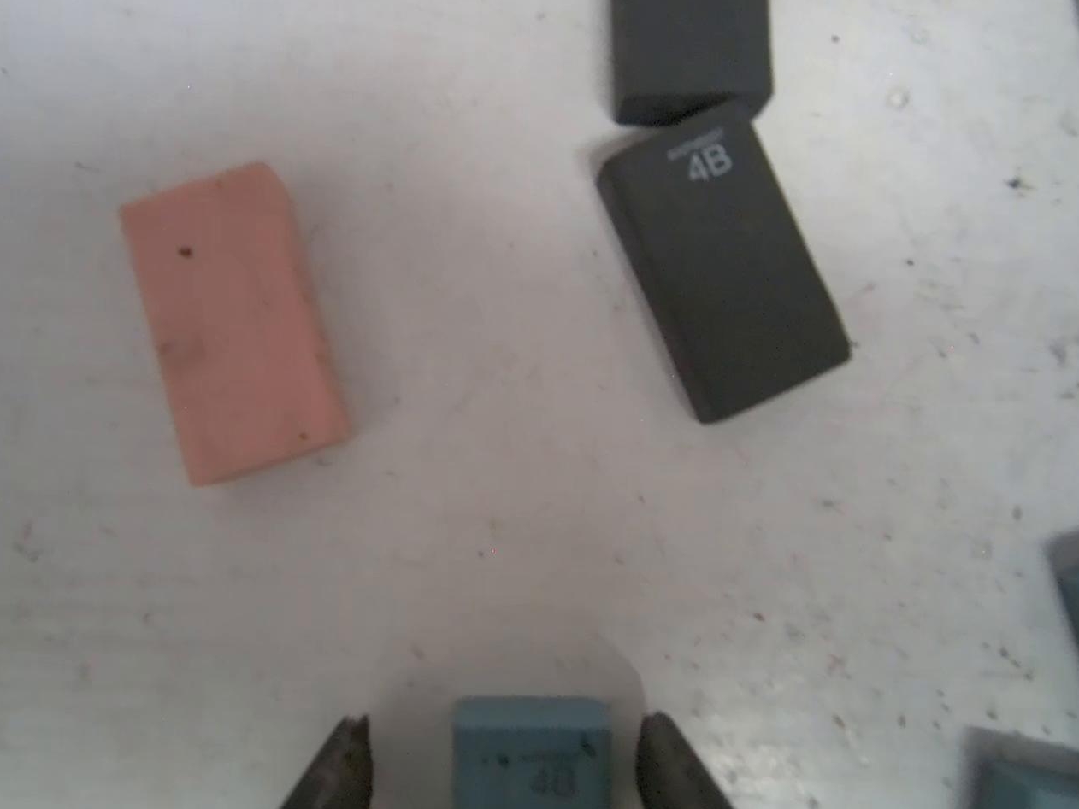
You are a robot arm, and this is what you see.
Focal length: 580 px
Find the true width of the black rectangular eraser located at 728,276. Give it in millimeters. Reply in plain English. The real-world width of the black rectangular eraser located at 728,276 is close to 25 millimeters.
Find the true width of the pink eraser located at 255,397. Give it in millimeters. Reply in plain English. The real-world width of the pink eraser located at 255,397 is close to 26 millimeters.
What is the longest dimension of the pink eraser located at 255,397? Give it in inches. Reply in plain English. From one end to the other, the pink eraser located at 255,397 is roughly 1.7 inches.
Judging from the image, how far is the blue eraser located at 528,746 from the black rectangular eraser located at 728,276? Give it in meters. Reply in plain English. A straight line from the blue eraser located at 528,746 to the black rectangular eraser located at 728,276 would be 0.074 meters long.
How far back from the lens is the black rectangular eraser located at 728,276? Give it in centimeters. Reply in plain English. The distance between the lens and the black rectangular eraser located at 728,276 is 9.1 centimeters.
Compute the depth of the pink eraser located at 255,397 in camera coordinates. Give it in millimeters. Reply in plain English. The camera is separated from the pink eraser located at 255,397 by 89 millimeters.
